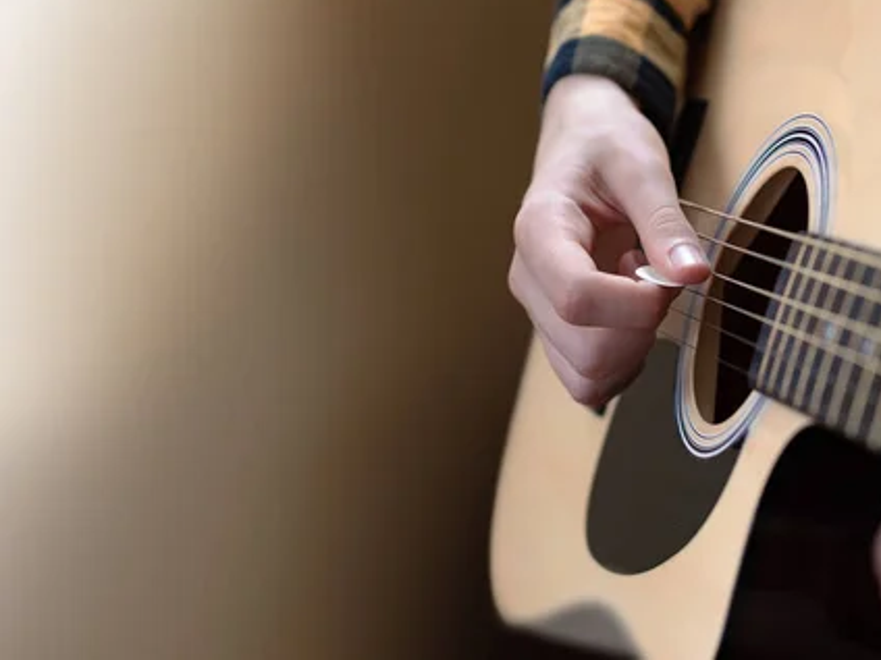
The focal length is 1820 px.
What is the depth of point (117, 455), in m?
0.841
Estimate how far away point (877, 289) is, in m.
0.595
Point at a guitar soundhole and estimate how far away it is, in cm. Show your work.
Location: (744, 301)
Endpoints: (705, 418), (786, 169)
Apparent span = sqrt((786 - 705)^2 + (418 - 169)^2) = 262 px
Actual span ≈ 10.6 cm
Distance = focal length * actual span / apparent span = 1820 * 10.6 / 262 = 73.6 cm
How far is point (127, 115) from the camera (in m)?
0.828
